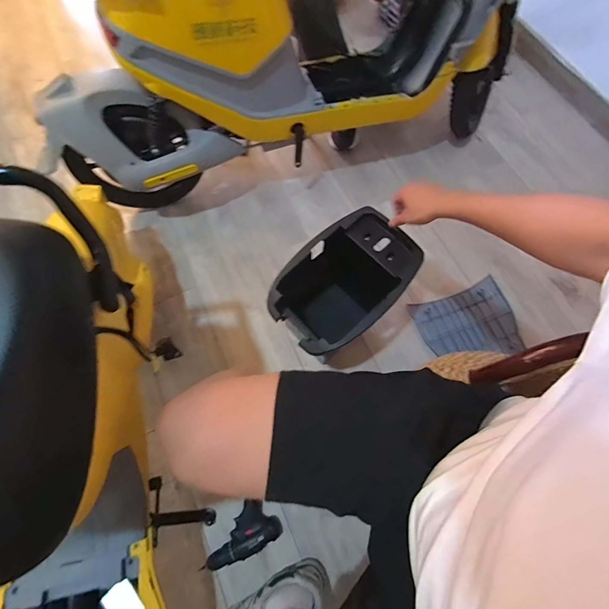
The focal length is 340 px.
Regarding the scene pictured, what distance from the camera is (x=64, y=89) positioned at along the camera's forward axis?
2.520ft

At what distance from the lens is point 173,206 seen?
1129mm

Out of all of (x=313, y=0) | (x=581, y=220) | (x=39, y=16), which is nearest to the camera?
(x=581, y=220)

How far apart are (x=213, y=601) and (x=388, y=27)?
6.888 feet

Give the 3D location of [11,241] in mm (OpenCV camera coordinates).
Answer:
(-288, -62, 321)

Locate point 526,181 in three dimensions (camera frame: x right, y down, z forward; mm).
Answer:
(798, -445, 1230)

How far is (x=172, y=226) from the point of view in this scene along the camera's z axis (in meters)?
1.11

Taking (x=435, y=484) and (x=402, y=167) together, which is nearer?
(x=435, y=484)

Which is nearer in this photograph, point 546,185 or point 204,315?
point 204,315

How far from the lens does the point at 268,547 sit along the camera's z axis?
83.5 centimetres

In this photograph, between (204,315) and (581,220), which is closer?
(581,220)

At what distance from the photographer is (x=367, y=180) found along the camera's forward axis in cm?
118.6

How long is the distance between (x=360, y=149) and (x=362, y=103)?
0.32 m

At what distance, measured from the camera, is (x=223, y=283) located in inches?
41.65

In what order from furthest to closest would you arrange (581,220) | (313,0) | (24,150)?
1. (24,150)
2. (313,0)
3. (581,220)

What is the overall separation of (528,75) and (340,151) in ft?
3.18

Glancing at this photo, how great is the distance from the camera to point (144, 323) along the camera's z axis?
79.5cm

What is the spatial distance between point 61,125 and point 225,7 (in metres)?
0.47

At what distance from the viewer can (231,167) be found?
1145 millimetres

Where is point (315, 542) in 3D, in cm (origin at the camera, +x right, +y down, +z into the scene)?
(2.4, 57.6, 83.1)

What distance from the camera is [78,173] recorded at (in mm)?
956

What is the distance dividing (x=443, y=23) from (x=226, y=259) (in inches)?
35.39

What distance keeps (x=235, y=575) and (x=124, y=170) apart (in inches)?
41.76
